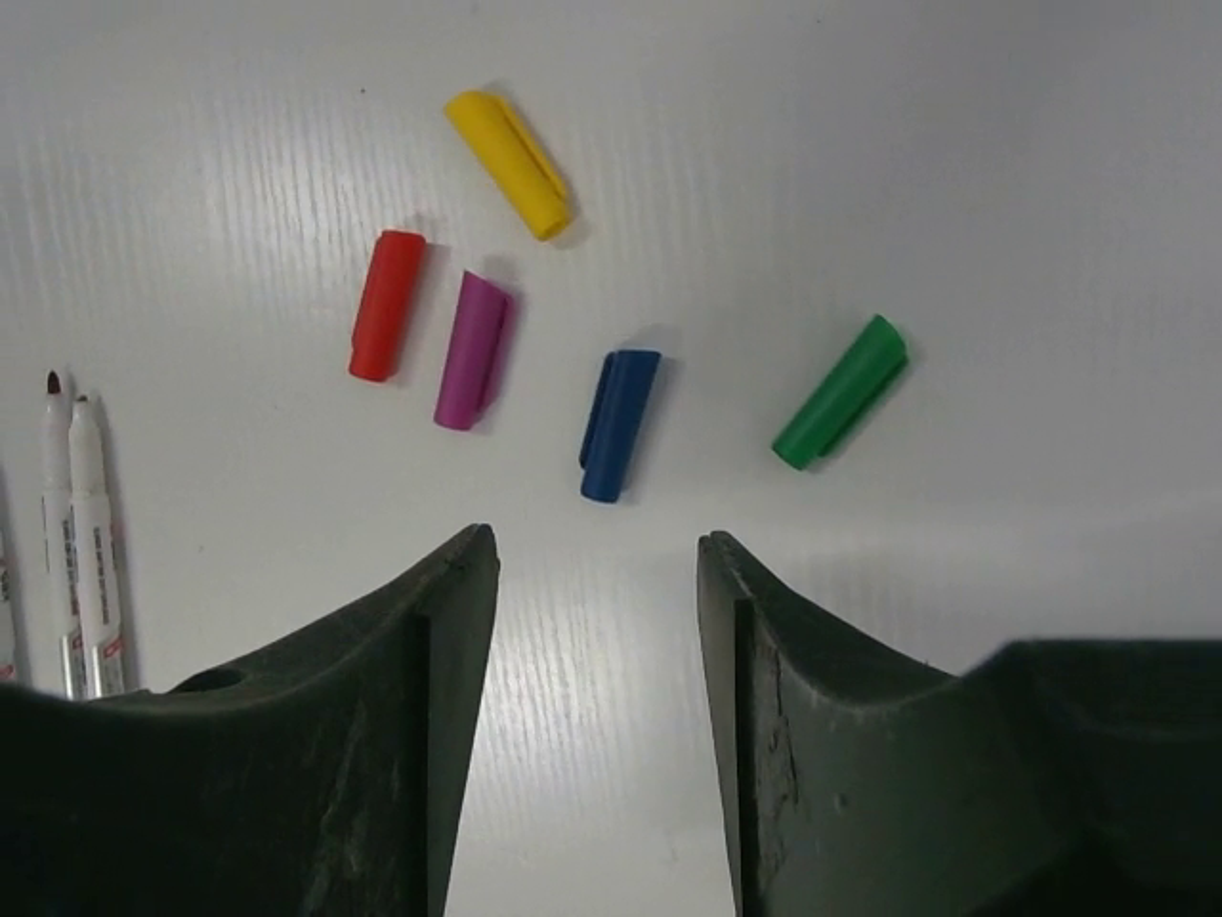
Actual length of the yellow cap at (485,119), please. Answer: 4.2 centimetres
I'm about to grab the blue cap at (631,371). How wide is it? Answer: 1.4 centimetres
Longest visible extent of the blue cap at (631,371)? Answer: 4.0 centimetres
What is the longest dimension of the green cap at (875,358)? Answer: 4.1 centimetres
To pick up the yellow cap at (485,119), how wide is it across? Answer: 1.4 centimetres
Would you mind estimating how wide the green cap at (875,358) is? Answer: 1.3 centimetres
